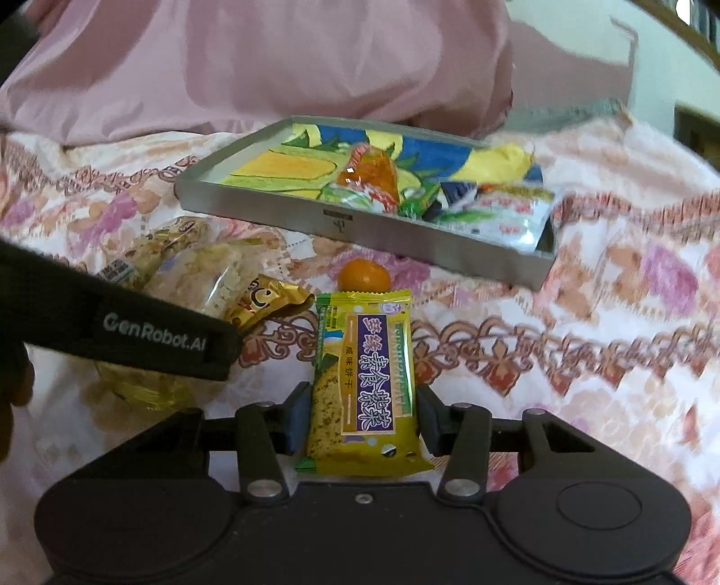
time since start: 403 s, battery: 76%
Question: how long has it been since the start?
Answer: 403 s

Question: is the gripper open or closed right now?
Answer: it's partly open, with its jaws on either side of something.

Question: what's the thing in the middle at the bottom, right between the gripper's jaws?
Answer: a yellow snack packet

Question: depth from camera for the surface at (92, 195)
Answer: 11.9 inches

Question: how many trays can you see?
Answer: just one

